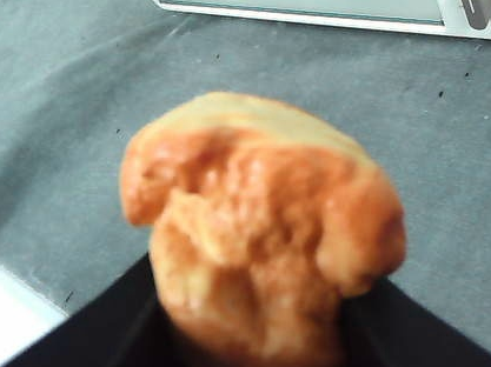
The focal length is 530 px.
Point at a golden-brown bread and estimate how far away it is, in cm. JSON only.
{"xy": [277, 221], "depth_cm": 7.8}
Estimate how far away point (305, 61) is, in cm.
45.3
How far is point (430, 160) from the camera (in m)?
0.354
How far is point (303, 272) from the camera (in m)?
0.078
